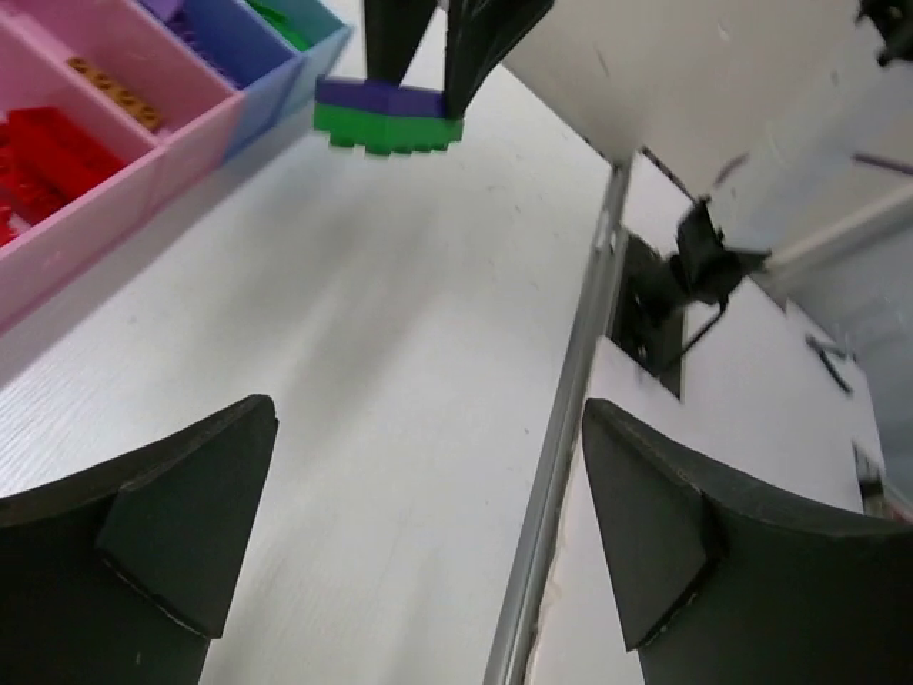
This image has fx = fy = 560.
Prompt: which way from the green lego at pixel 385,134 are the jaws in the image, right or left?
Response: right

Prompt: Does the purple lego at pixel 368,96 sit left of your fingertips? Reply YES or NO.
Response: YES

